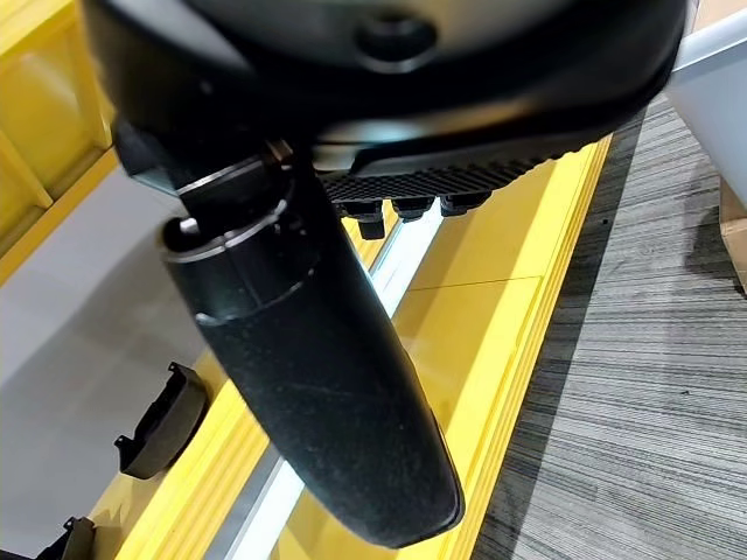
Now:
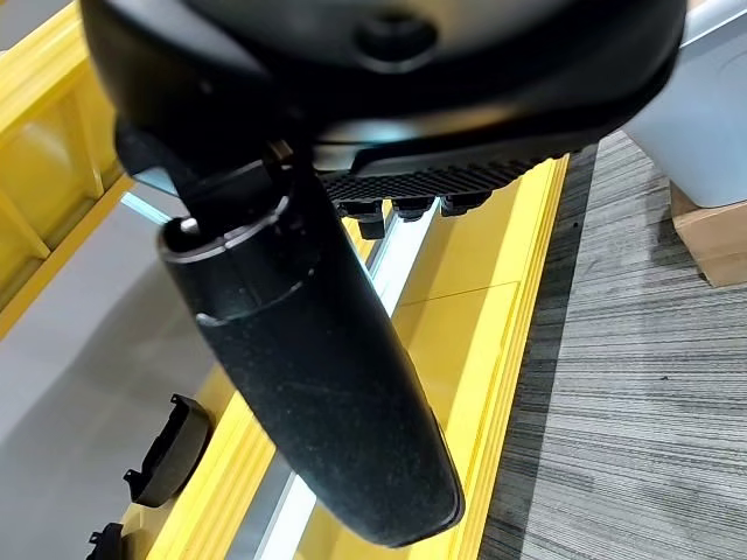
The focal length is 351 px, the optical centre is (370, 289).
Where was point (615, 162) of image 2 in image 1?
[655, 158]
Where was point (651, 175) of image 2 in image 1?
[694, 175]
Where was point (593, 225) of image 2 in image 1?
[624, 224]
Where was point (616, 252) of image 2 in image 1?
[647, 254]
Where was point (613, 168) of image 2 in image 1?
[652, 164]
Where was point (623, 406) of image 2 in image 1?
[637, 417]
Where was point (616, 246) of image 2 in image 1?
[648, 248]
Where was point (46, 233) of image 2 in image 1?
[49, 182]
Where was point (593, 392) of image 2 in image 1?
[606, 399]
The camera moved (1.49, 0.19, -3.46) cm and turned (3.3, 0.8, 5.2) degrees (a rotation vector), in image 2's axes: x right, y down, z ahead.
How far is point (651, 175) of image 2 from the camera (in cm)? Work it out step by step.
Match in image 1: (694, 175)
Lens distortion: small
With the camera's turn undone = (694, 175) rotated by (-3.3, -0.8, -5.2) degrees = (669, 171)
Shift in x = 669 - 651 = 18 px
Pixels from centre = 669 - 370 = 299 px
Depth = (focal length × move right - pixels from centre × move ahead) / shift = (351 × 1.49 - 299 × (-3.46)) / 18 = (522.99 - (-1034.54)) / 18 = 1557.53 / 18 = 86.5 cm
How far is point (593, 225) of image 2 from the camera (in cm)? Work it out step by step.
Match in image 1: (624, 224)
Lens distortion: small
With the camera's turn undone = (624, 224) rotated by (-3.3, -0.8, -5.2) degrees = (608, 223)
Shift in x = 608 - 593 = 15 px
Pixels from centre = 608 - 370 = 238 px
Depth = (focal length × move right - pixels from centre × move ahead) / shift = (351 × 1.49 - 238 × (-3.46)) / 15 = (522.99 - (-823.48)) / 15 = 1346.47 / 15 = 89.8 cm
